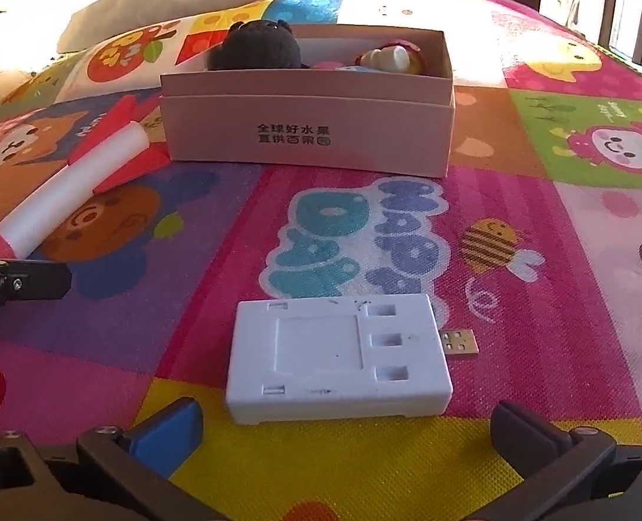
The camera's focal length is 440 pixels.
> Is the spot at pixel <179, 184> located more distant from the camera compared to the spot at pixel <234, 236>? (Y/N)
Y.
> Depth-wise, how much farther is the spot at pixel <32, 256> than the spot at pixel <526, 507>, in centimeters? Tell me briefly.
Just about 17.2cm.
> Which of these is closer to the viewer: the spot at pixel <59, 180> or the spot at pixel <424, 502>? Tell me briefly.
The spot at pixel <424, 502> is nearer the lens.
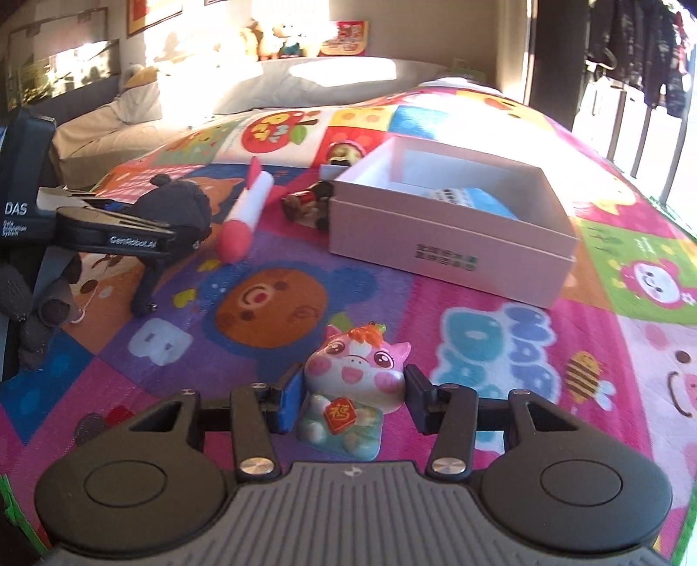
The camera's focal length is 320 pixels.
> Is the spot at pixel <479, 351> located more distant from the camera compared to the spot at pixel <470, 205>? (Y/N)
N.
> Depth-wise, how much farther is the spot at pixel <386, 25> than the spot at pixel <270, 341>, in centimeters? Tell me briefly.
Just about 95.3cm.
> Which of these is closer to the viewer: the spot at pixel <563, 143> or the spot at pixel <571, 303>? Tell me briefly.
The spot at pixel <571, 303> is nearer the lens.
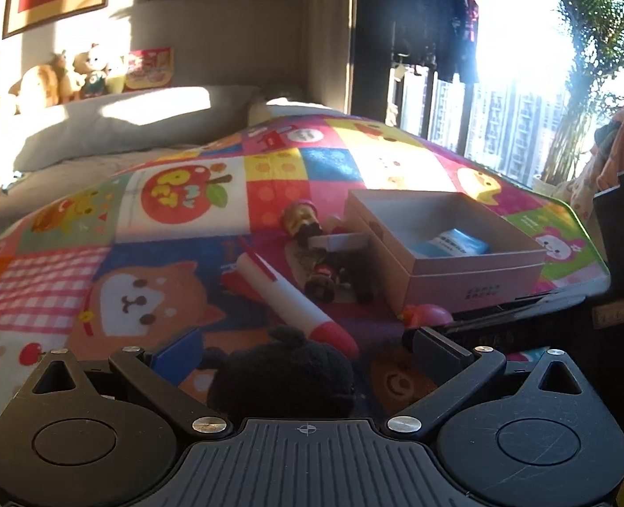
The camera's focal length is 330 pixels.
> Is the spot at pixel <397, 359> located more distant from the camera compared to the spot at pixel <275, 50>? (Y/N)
N.
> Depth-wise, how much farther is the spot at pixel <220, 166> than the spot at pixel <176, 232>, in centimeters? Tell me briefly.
Just about 7.3cm.
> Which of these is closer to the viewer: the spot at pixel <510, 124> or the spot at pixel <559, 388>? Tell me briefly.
The spot at pixel <559, 388> is nearer the lens.
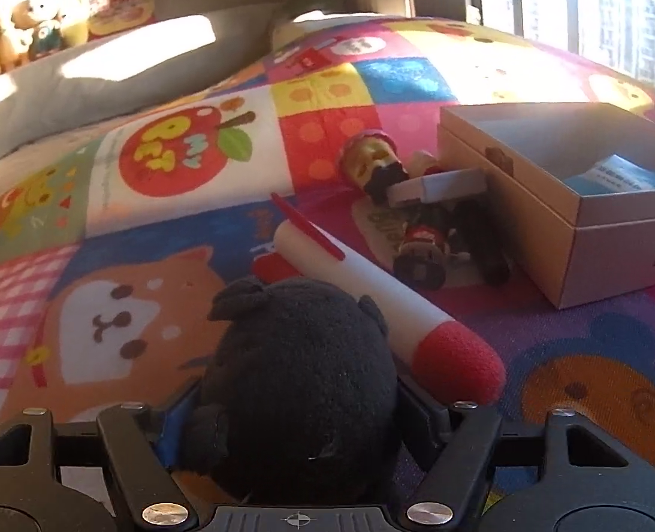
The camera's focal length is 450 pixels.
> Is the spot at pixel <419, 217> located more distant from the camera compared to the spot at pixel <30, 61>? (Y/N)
N.
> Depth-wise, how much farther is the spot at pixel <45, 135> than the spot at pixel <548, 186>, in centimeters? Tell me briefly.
Just about 94.9cm.
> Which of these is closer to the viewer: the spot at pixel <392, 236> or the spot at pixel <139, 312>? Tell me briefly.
The spot at pixel <139, 312> is nearer the lens.
